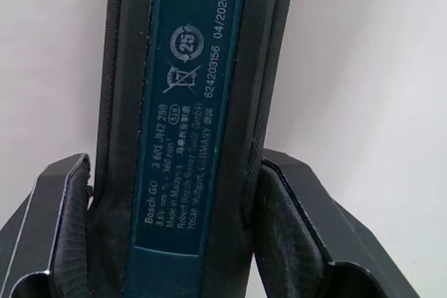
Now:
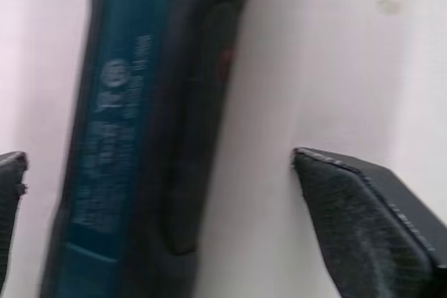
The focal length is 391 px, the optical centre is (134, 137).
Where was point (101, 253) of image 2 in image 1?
moved
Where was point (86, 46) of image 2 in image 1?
moved
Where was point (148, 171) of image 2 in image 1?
moved
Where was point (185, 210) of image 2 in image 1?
moved
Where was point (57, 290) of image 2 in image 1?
on the gripper
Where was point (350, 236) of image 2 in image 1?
on the gripper
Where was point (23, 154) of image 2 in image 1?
on the gripper
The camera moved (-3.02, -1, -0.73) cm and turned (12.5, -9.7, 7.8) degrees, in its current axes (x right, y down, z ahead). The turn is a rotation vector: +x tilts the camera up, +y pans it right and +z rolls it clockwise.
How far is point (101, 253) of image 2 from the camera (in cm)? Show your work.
In image 1: it moved, so can't triangulate
Depth by eye ≈ 8.9 cm
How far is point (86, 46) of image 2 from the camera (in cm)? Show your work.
In image 1: it moved, so can't triangulate
Depth by eye ≈ 9.3 cm
